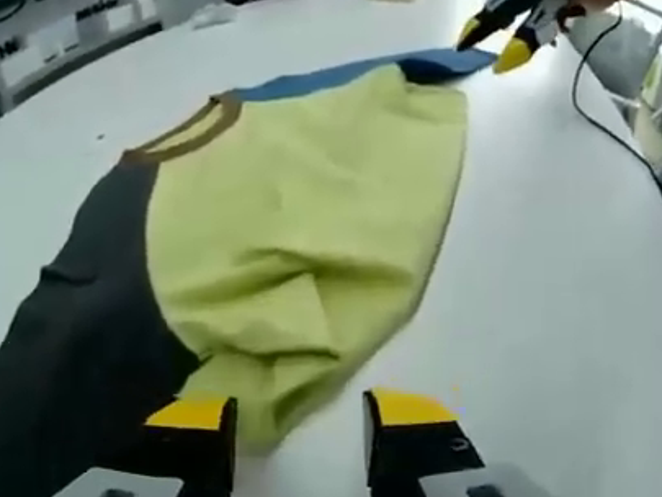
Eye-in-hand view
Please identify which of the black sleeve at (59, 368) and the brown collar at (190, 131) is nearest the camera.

the black sleeve

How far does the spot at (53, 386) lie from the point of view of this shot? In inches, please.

~4.9 inches

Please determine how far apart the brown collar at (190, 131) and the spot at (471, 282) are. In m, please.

~0.269 meters

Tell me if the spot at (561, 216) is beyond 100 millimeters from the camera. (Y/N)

Y

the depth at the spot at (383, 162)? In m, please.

~0.245 meters

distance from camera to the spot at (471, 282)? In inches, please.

~6.8 inches

